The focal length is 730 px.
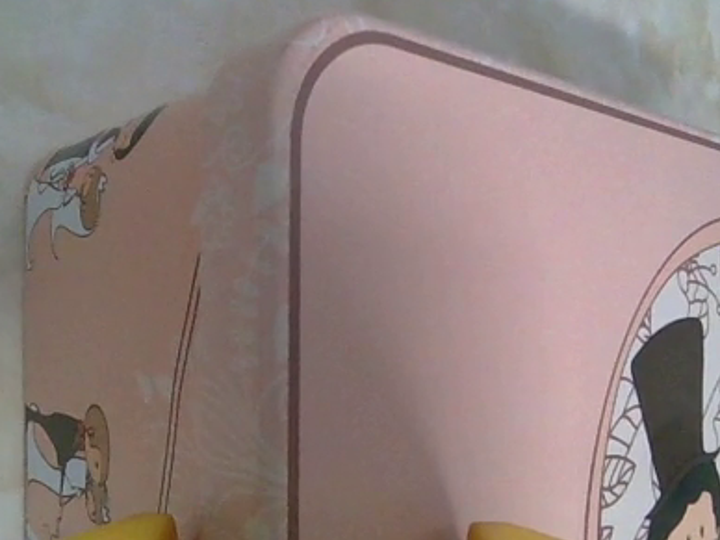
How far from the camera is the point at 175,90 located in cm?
16.2

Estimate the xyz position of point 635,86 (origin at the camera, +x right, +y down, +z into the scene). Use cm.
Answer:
(11.3, -7.5, 30.8)

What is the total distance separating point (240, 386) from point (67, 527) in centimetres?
6.2

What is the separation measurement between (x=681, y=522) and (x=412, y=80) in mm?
101

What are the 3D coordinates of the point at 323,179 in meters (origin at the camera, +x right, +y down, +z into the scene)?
(-0.004, -0.010, 0.083)

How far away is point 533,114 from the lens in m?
0.11

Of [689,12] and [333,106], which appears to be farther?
[689,12]

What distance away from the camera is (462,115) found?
0.326ft

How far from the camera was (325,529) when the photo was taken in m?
0.08

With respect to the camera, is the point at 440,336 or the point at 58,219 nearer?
the point at 440,336

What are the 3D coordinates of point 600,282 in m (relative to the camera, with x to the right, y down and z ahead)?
(0.039, 0.002, 0.121)

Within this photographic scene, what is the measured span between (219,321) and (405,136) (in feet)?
0.11

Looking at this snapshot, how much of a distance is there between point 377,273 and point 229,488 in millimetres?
31

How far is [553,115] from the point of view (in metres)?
0.11

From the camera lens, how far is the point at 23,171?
13.9cm

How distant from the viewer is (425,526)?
9.3 cm

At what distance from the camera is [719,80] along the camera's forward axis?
14.43 inches

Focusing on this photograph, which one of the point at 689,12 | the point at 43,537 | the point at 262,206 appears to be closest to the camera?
the point at 262,206

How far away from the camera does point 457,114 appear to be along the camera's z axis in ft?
0.32

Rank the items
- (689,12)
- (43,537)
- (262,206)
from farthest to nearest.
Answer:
(689,12) → (43,537) → (262,206)

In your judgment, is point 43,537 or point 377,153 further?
point 43,537

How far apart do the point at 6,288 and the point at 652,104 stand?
273mm

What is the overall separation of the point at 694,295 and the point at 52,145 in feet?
0.42
